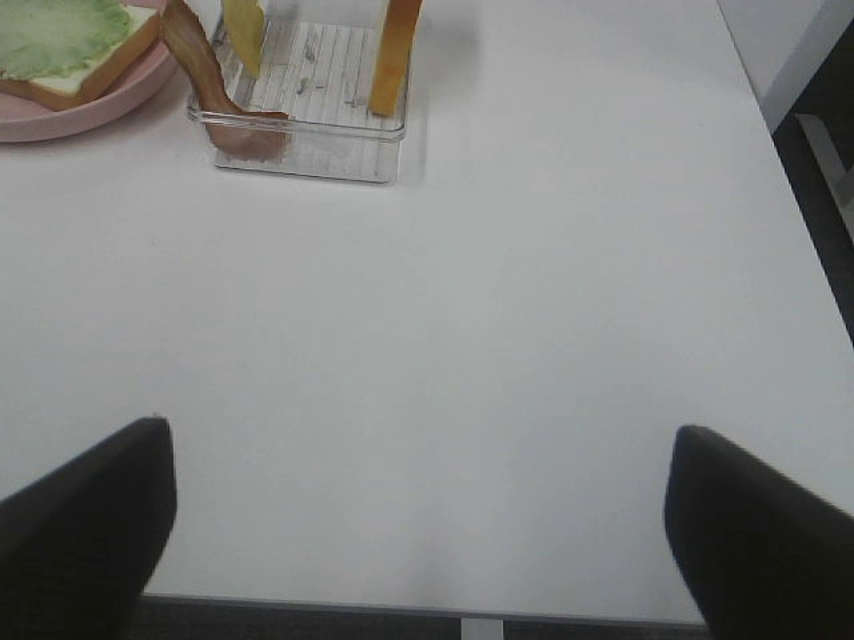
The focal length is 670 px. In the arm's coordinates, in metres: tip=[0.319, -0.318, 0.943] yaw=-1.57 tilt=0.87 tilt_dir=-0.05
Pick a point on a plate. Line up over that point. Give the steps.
Plate: pixel (28, 120)
Going straight down, the gripper lands at: (392, 589)
Gap right in the picture ≈ -0.226 m
Gap up in the picture ≈ 0.263 m
Picture right, in the arm's axes = (cos(yaw), sin(yaw)) = (cos(-1.57), sin(-1.57)) = (0.001, -1.000)
Picture up, in the arm's axes = (-sin(yaw), cos(yaw)) = (1.000, 0.001)
Move = gap right × picture right + gap up × picture up = -0.226 × (0.001, -1.000) + 0.263 × (1.000, 0.001) = (0.263, 0.226) m
New position = tip + move = (0.319, -0.318) + (0.263, 0.226) = (0.582, -0.092) m
Distance to move = √(0.263² + 0.226²) = 0.347 m
Lined up already (within 0.02 m)? 0.347 ≥ 0.02, so no
